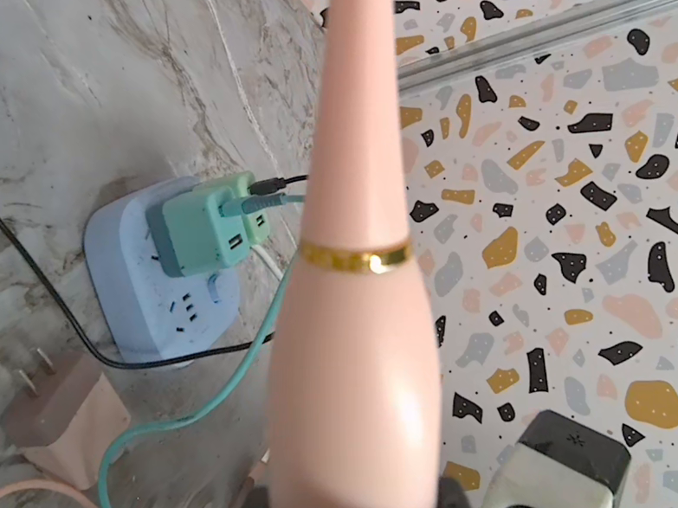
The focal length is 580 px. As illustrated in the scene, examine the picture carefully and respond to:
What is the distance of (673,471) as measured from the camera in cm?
71.8

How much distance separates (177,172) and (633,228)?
62.5 centimetres

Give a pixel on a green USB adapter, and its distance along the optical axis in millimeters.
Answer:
(202,231), 313 millimeters

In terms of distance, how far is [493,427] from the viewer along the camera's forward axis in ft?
2.614

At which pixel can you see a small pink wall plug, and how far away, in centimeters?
[65,419], 26.8 centimeters

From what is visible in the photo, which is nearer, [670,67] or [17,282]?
[17,282]

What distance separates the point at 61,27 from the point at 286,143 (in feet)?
0.886

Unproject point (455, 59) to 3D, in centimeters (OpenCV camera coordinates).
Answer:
(17.9, -28.2, 87.3)

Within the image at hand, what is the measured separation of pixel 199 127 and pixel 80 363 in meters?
0.214

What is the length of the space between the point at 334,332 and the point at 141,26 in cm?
38.9

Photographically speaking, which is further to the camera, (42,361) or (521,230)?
(521,230)

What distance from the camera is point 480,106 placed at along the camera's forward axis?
874mm

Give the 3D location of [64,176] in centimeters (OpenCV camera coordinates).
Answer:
(-15.0, -4.0, 31.7)

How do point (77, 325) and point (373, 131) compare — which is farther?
point (77, 325)

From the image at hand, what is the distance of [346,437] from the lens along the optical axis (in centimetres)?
6.9

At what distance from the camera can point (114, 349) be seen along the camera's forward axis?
33.4 centimetres

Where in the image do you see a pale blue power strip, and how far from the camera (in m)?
[164,311], 0.332 m

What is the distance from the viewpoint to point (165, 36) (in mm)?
420

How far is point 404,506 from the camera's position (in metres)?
0.072

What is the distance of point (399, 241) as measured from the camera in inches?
2.67
